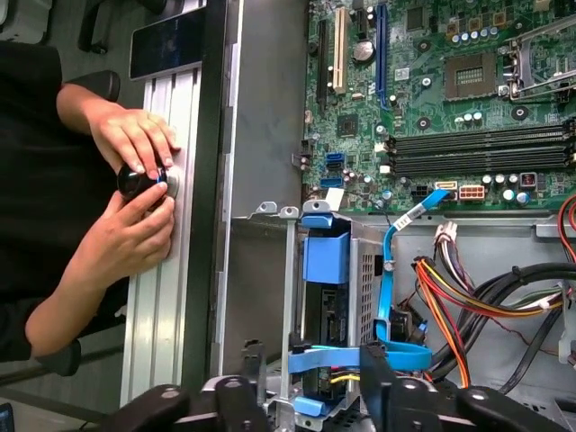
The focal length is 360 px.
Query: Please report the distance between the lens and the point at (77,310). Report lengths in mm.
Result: 511 millimetres.
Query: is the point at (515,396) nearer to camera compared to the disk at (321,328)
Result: No.
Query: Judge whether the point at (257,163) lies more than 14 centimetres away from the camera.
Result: Yes.
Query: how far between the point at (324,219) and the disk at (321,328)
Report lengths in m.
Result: 0.065 metres.
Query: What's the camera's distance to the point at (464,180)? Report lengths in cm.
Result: 30.6 centimetres.
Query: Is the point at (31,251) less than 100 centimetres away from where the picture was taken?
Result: Yes.
